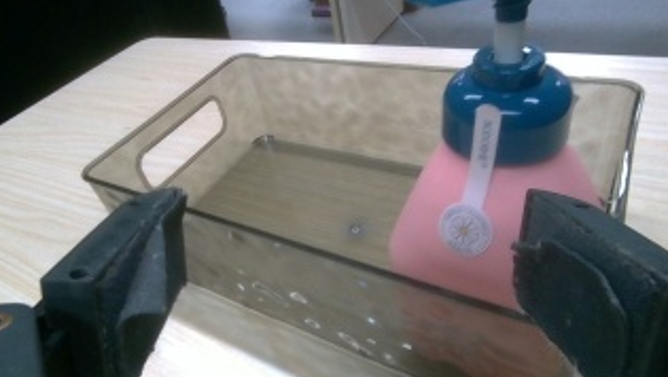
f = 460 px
(1) Which is further into the scene, pixel 198,90 or pixel 259,5?
Solution: pixel 259,5
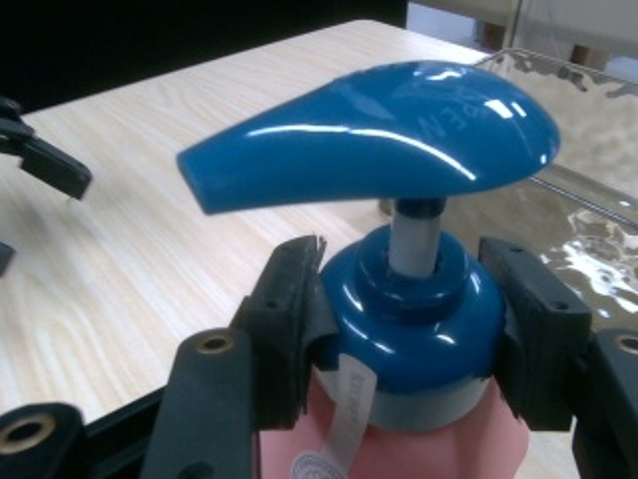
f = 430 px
(2) Which is further into the scene, pixel 282,26 or pixel 204,324?
Solution: pixel 282,26
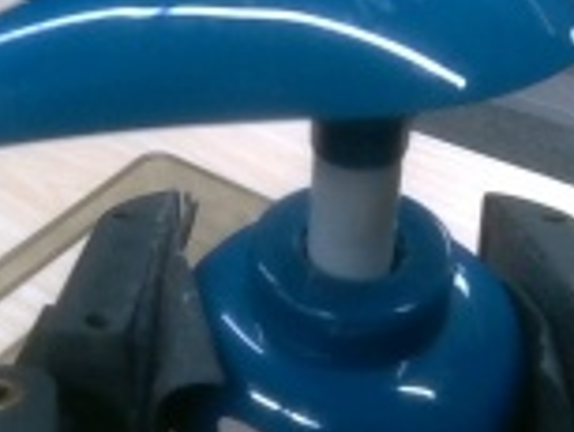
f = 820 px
(3) Which is further into the scene, pixel 538,103 or pixel 24,249?
Solution: pixel 538,103
